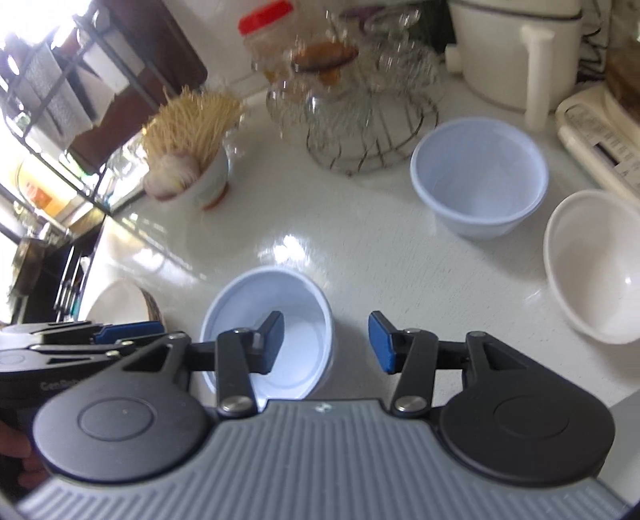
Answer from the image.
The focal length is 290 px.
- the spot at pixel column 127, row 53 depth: 31 cm.
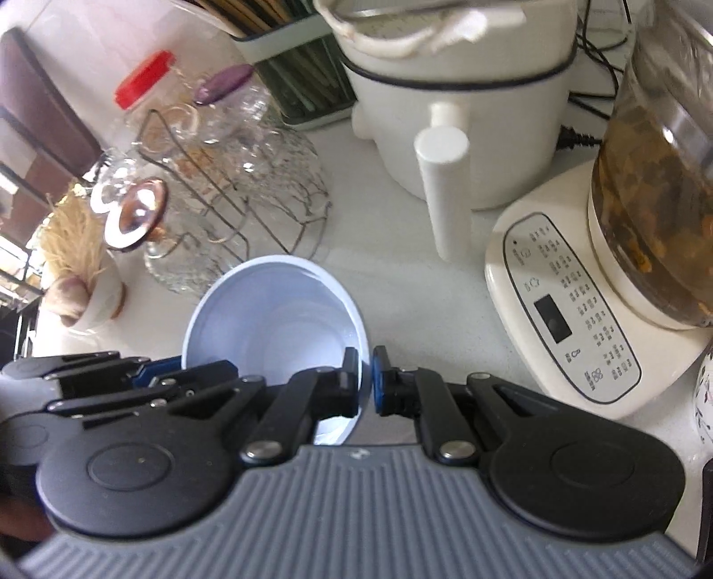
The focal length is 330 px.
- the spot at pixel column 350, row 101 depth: 33 cm.
